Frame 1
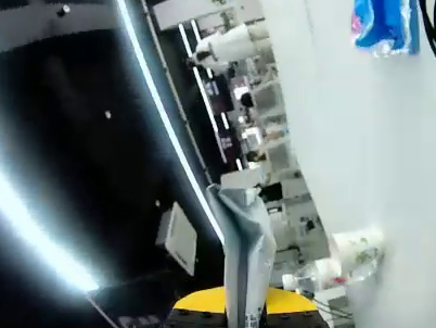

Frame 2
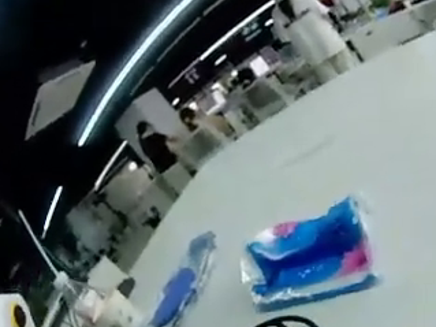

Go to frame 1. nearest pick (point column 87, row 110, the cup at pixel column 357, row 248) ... The cup at pixel column 357, row 248
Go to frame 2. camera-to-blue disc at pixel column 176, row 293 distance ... 0.41 metres
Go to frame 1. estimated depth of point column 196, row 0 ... 4.66 metres
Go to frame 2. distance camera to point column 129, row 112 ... 5.13 metres
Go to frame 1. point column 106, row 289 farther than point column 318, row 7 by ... 0.29 metres
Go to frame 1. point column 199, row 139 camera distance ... 5.61 metres
